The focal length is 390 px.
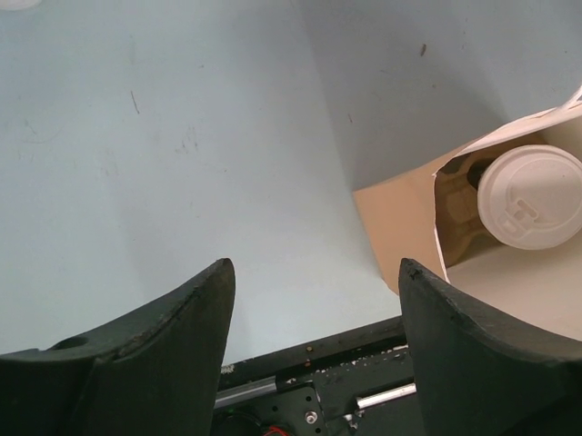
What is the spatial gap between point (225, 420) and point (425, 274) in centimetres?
39.8

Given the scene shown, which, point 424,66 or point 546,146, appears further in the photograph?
point 424,66

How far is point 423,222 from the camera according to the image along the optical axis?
21.8 cm

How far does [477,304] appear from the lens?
9.1cm

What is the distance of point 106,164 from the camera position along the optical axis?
1.471ft

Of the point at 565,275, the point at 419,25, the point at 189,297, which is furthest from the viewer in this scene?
the point at 419,25

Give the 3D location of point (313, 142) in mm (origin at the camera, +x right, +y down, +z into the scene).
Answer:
(26, -86, 444)

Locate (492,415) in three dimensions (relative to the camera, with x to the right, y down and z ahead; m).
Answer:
(0.036, 0.035, 0.066)

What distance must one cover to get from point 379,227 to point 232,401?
269 millimetres

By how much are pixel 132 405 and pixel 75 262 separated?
1.442 feet

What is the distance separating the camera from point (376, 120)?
1.452 feet

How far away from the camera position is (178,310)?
95mm

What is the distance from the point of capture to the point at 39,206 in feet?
1.48

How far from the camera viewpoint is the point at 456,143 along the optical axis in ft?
1.45

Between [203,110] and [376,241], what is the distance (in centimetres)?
24.0

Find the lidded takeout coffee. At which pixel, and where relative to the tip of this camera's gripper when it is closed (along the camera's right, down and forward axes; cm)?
(535, 194), offset (19.4, -3.8, 16.1)

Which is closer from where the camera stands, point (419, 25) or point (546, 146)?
point (546, 146)

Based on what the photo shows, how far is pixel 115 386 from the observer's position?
0.213 feet
